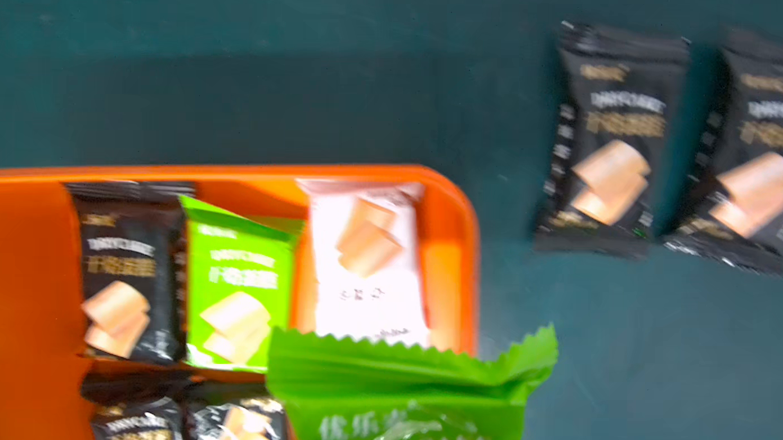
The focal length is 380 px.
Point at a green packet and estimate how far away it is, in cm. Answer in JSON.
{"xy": [241, 269], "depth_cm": 17.1}
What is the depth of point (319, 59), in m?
0.171
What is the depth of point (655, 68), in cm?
15.4
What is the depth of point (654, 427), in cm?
20.0
